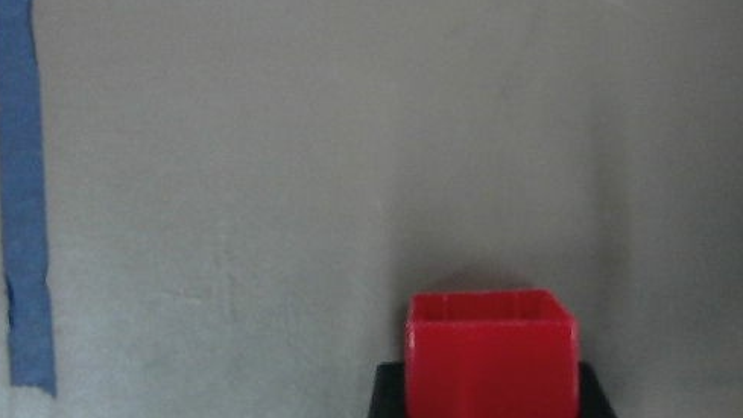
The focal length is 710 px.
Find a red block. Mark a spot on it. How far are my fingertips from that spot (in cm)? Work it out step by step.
Where the fingertips would meet: pixel (483, 406), depth ~ 16.0 cm
Red block: pixel (491, 356), depth ~ 13.1 cm
Ahead = object depth - fingertip depth = 13.1 - 16.0 = -2.9 cm
Right of the fingertips ~ -0.1 cm
Down from the fingertips ~ -2.0 cm
Distance = sqrt(ahead**2 + right**2 + down**2) = sqrt((-2.9)**2 + (-0.1)**2 + (-2.0)**2) = 3.5 cm
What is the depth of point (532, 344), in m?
0.13
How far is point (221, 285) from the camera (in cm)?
16.0
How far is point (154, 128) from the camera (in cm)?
15.9
